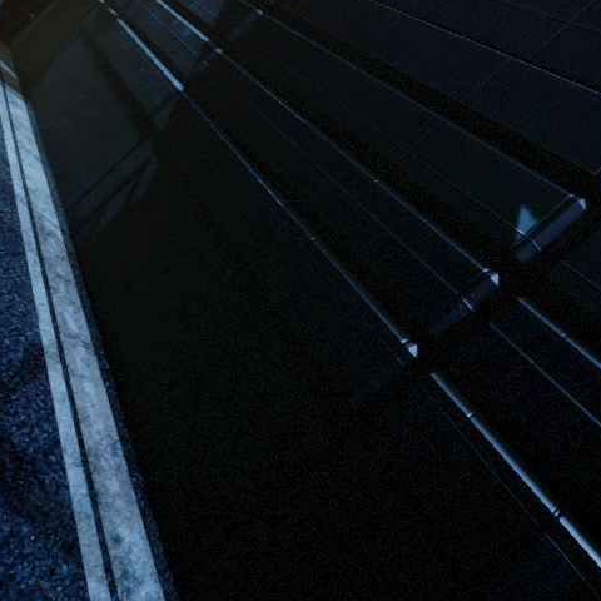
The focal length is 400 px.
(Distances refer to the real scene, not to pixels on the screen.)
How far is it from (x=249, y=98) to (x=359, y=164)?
2333 mm

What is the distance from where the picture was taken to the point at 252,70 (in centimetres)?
615

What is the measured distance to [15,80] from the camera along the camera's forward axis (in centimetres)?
1007

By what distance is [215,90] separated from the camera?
6032 millimetres

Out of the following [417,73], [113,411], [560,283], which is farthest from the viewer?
[113,411]

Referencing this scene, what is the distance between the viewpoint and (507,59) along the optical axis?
392 cm

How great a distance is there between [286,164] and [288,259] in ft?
4.38

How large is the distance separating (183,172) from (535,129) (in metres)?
4.54

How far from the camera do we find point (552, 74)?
3695 mm

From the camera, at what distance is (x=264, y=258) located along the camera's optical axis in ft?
14.7

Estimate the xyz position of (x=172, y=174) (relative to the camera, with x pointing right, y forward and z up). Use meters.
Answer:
(-2.00, 6.13, 1.98)

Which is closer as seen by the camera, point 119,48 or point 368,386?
point 368,386

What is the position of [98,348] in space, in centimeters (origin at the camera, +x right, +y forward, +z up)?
(-264, 539, -60)

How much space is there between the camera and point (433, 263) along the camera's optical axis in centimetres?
359

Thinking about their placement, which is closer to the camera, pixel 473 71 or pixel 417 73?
pixel 473 71

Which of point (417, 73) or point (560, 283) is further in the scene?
point (417, 73)

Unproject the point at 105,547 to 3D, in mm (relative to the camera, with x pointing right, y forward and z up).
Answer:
(-1650, 3667, -2072)

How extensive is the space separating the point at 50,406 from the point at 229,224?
2.66 m

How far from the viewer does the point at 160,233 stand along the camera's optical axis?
5.76 m

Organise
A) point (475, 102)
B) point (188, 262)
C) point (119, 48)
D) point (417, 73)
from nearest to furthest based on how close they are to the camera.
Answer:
point (475, 102) → point (417, 73) → point (188, 262) → point (119, 48)

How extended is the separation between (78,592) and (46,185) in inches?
265

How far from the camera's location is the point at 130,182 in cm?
656

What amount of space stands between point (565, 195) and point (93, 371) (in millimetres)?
5342
